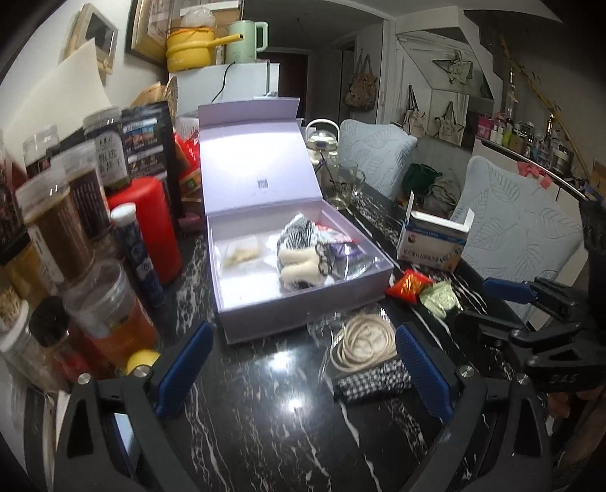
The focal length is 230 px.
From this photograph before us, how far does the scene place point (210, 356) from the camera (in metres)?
0.232

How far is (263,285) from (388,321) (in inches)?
6.91

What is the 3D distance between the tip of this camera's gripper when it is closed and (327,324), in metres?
0.115

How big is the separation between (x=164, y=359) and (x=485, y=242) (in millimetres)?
741

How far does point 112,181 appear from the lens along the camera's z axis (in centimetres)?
21.1

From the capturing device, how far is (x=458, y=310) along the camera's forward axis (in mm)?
293

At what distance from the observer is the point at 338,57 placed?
2321mm

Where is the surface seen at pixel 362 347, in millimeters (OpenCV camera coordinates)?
(67, 101, 234)

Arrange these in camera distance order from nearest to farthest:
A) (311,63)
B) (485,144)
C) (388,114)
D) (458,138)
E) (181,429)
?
(181,429) < (485,144) < (388,114) < (458,138) < (311,63)

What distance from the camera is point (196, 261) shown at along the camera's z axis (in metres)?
0.367

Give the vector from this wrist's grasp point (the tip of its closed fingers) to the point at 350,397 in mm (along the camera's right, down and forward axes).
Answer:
(47, 100, 57)

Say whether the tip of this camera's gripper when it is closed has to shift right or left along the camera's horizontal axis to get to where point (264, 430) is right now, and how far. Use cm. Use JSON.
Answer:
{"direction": "left", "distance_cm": 3.5}

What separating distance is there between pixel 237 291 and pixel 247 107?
0.383 m

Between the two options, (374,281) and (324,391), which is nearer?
(324,391)

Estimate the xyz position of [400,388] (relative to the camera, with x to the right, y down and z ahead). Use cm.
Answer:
(10.0, 13.5, 19.2)

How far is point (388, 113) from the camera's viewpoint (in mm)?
1683

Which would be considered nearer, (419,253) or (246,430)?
(246,430)

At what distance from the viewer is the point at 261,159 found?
427 millimetres

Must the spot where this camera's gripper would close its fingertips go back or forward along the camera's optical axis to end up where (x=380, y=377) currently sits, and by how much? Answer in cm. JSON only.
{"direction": "forward", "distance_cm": 6.5}

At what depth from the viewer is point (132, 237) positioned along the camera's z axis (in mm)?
216

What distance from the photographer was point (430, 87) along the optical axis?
5.272 ft

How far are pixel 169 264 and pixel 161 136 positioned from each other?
0.225 meters

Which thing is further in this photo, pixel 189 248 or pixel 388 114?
pixel 388 114

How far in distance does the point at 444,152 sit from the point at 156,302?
8.337 feet

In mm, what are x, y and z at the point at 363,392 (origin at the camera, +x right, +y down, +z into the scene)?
(58, 130, 187)

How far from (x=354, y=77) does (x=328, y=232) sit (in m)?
2.365

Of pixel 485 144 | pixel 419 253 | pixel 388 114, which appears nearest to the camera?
pixel 419 253
